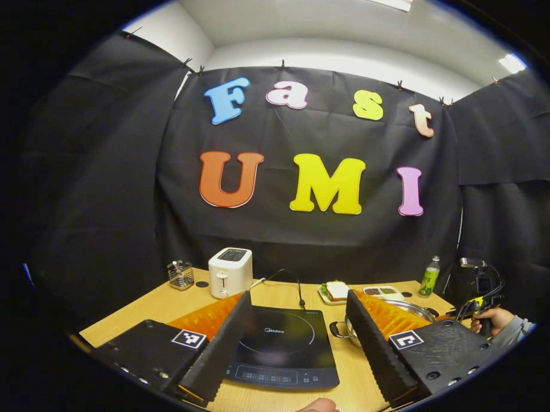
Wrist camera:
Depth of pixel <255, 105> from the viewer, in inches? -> Approximately 34.0 in.
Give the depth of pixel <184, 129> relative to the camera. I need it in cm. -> Its depth is about 87.2 cm.
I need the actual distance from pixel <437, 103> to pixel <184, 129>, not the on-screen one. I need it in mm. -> Best guess: 1599 mm.
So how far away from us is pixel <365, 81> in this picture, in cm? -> Somewhere near 82.3 cm.
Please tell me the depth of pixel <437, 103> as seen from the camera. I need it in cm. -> The camera is 75.8 cm from pixel <437, 103>.
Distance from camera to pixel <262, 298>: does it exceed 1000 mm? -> no
